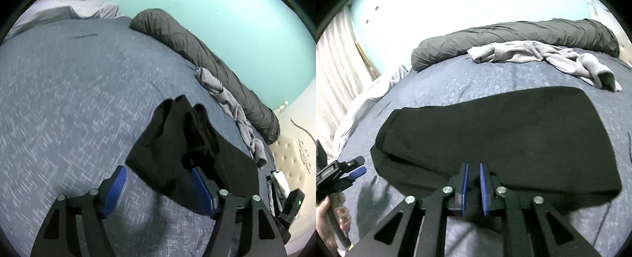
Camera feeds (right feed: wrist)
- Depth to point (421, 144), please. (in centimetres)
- 19 centimetres
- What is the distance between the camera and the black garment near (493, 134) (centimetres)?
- 17 centimetres
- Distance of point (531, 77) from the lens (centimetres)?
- 30 centimetres
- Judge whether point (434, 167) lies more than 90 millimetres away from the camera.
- yep
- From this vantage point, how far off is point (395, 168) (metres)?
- 0.19 metres
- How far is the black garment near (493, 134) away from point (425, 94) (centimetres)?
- 38 centimetres
